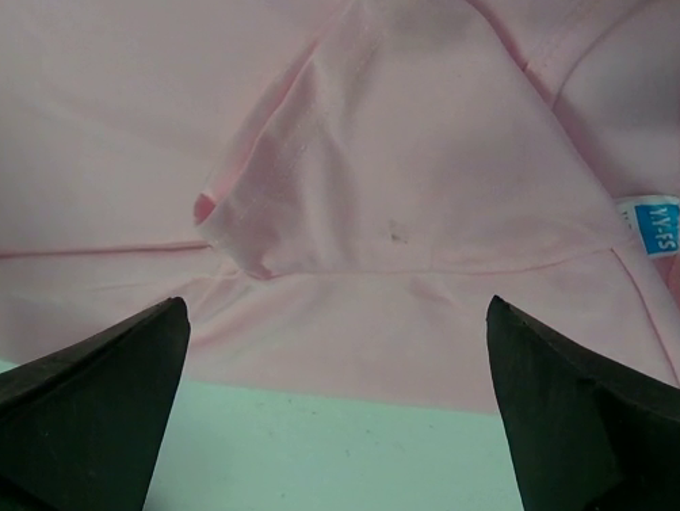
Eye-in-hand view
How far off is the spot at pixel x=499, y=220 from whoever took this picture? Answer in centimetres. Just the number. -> 21.1
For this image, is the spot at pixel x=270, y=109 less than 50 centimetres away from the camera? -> Yes
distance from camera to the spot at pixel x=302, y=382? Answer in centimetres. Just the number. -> 32.7
